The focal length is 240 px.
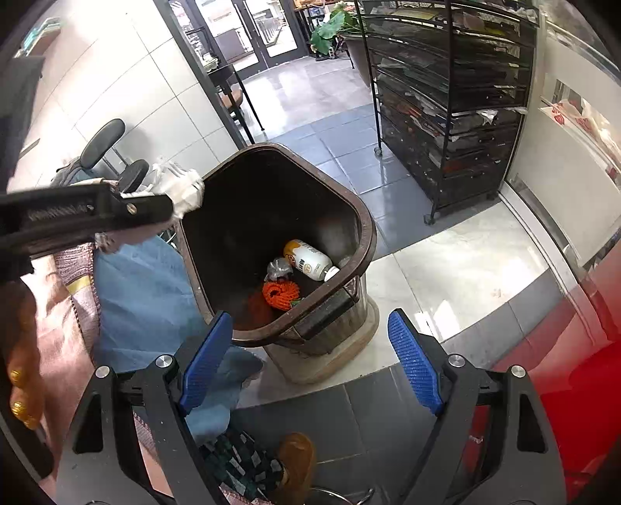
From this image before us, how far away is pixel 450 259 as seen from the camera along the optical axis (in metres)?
0.713

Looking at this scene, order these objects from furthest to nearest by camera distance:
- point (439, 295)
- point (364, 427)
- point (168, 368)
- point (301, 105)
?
point (301, 105) → point (439, 295) → point (364, 427) → point (168, 368)

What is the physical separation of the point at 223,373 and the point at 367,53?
1.028 metres

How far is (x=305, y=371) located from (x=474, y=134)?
74.4 centimetres

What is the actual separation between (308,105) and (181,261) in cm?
194.2

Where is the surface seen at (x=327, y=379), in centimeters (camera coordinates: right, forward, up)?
(4.6, 64.0, -38.0)

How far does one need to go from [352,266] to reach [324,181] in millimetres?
121

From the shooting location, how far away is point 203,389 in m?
0.073

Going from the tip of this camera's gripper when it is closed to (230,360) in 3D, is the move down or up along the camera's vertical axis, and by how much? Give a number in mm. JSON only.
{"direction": "down", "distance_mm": 132}

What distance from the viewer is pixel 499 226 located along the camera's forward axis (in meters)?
0.702

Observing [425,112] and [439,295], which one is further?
[439,295]

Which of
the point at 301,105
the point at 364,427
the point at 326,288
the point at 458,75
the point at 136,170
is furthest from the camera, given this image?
the point at 301,105

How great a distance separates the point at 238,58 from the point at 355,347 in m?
4.426

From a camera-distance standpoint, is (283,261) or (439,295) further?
(439,295)

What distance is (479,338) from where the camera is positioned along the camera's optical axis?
21.97 inches

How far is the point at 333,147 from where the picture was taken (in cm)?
117.3

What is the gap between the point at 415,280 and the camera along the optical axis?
0.717 meters

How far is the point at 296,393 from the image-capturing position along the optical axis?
638mm

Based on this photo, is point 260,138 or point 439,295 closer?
point 439,295

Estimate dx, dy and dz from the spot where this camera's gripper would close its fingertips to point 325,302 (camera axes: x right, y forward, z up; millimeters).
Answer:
(10, 82, -9)

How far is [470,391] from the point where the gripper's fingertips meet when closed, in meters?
0.090

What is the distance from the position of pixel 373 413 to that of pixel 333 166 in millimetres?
1024

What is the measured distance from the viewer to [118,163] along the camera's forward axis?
0.912 m

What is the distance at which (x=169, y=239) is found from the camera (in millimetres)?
1066

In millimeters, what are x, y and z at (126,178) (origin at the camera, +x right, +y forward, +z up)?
(-847, 808, 335)

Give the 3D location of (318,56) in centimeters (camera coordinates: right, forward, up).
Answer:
(8.9, 283.0, 305.2)

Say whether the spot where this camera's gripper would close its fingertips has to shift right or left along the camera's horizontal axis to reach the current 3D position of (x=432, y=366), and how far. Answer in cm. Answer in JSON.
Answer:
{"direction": "right", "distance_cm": 4.2}
